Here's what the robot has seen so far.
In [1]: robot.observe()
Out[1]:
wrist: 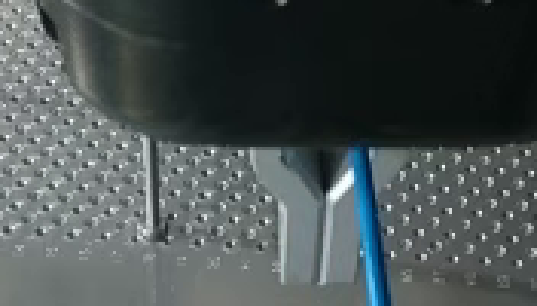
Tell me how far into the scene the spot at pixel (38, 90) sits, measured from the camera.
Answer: 66.6 cm
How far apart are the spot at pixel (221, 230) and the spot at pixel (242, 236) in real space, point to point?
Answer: 1.5 cm
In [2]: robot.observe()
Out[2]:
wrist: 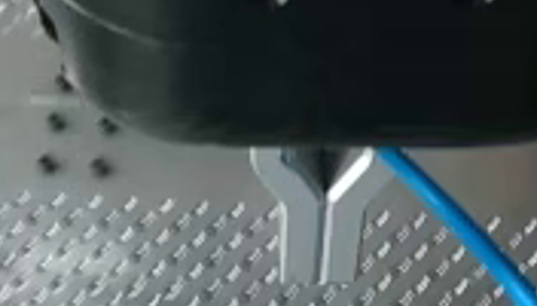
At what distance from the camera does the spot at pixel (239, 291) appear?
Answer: 48.0 cm
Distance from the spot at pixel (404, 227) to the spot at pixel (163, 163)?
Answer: 14.0 cm
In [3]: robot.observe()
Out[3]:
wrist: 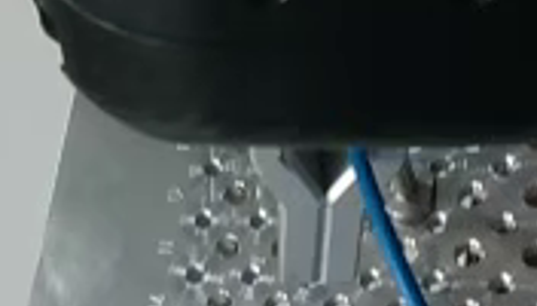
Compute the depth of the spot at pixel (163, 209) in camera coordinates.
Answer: 32.6 cm
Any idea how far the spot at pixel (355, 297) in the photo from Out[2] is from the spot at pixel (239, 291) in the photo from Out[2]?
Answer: 6.0 cm
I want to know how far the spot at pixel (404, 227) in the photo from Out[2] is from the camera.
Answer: 50.3 cm
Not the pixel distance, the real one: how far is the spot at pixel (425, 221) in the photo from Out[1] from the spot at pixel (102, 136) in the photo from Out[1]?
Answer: 22.7 cm
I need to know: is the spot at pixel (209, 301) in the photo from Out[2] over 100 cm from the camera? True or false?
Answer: false
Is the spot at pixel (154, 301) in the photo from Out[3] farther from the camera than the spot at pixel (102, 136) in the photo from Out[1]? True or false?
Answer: false
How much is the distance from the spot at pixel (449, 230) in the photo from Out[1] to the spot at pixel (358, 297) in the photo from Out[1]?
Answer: 8.5 cm
